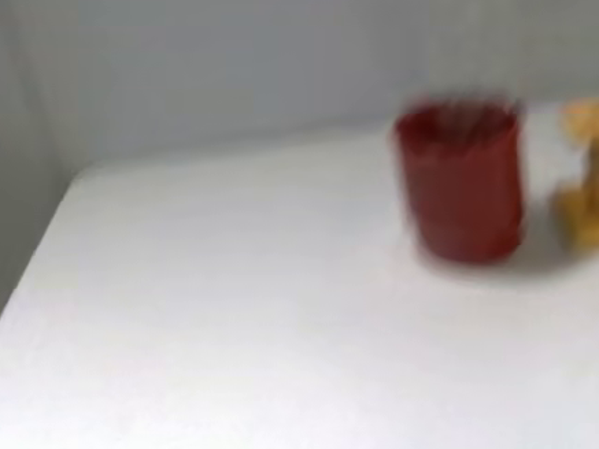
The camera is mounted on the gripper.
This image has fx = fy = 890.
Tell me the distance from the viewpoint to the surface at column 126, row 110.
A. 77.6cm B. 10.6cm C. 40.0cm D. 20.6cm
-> A.
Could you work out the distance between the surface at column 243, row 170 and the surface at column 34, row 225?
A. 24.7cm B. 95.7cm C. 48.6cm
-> A.
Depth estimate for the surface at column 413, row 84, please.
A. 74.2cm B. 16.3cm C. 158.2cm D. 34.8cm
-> A.
